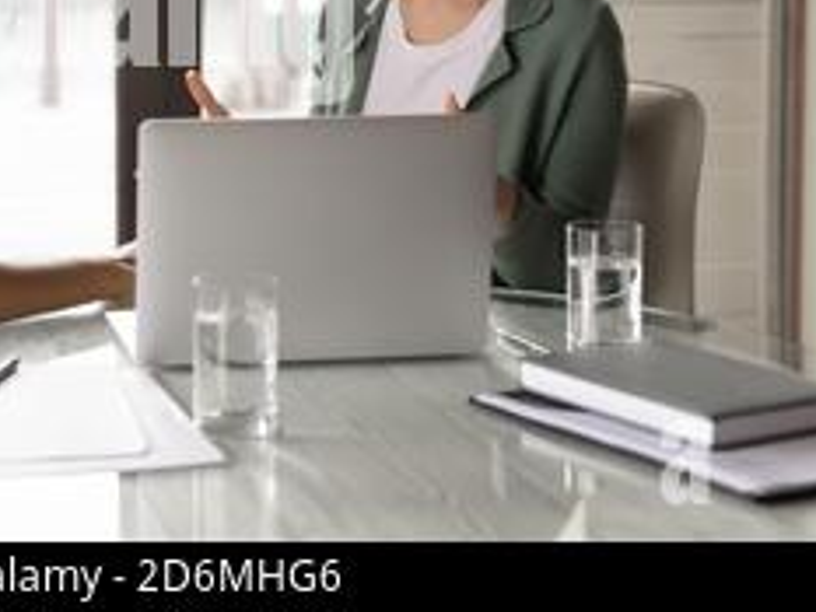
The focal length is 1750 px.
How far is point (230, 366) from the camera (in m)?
1.23
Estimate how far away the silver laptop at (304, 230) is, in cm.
134.2
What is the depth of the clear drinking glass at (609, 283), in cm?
148.5
